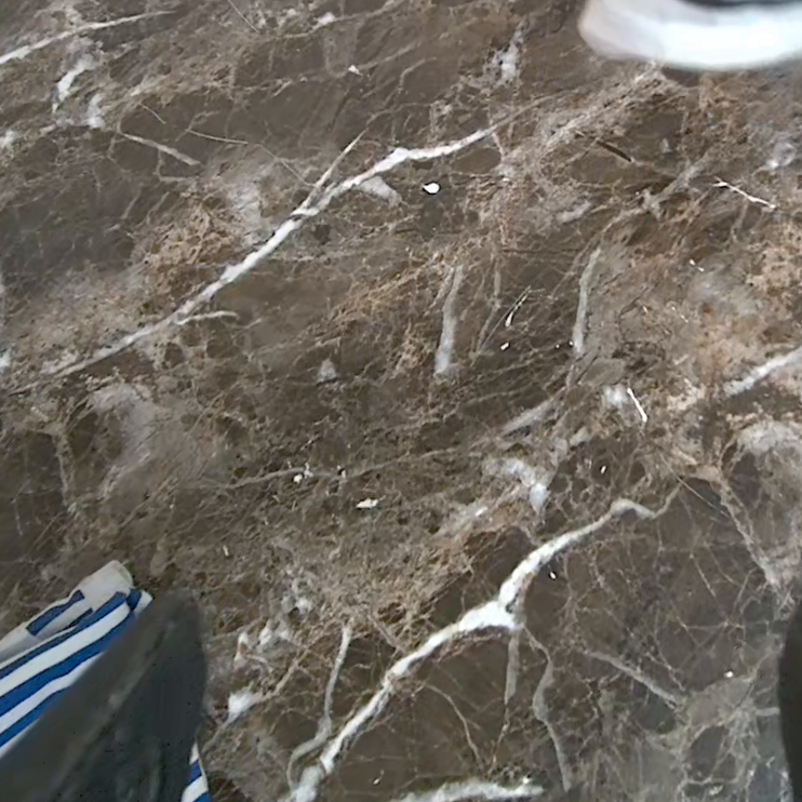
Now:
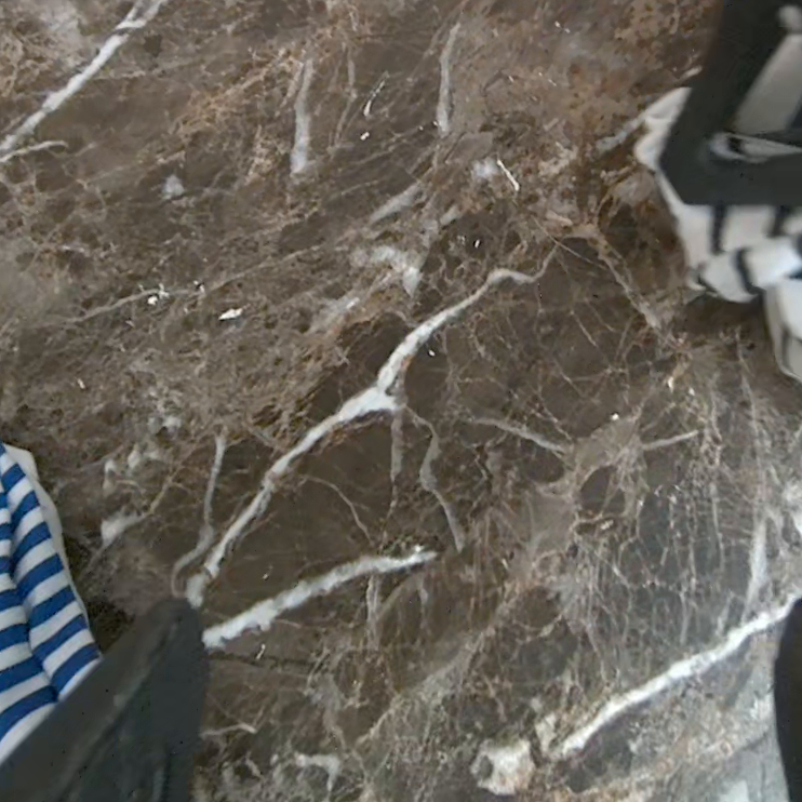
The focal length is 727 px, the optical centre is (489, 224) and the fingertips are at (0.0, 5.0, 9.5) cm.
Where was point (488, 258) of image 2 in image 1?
[613, 486]
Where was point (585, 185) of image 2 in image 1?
[711, 426]
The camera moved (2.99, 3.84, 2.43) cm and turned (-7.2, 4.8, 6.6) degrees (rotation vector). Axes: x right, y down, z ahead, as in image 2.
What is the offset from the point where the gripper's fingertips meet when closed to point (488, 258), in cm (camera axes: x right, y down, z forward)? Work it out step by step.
In image 1: (613, 486)
Lens distortion: small, but non-square pixels can throw off triangulation
Depth ~ 24.3 cm
Right of the camera = (x - centre x) * depth / focal length = (488 - 489) * 24.3 / 727 = 0.0 cm
Down from the camera = (y - centre y) * depth / focal length = (258 - 224) * 24.3 / 727 = 1.1 cm
From the fingertips = (right, down, depth) - fingertips = (0.0, 1.1, 24.3) - (0.0, 5.0, 9.5) = (0.0, -3.9, 14.8) cm
Between the fingers? no
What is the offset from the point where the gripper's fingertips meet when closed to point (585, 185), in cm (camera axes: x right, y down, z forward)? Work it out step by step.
In image 1: (711, 426)
Lens distortion: small, but non-square pixels can throw off triangulation
Depth ~ 24.8 cm
Right of the camera = (x - centre x) * depth / focal length = (585 - 489) * 24.8 / 727 = 3.3 cm
Down from the camera = (y - centre y) * depth / focal length = (185 - 224) * 24.8 / 727 = -1.3 cm
From the fingertips = (right, down, depth) - fingertips = (3.3, -1.3, 24.8) - (0.0, 5.0, 9.5) = (3.3, -6.3, 15.3) cm
Between the fingers? no
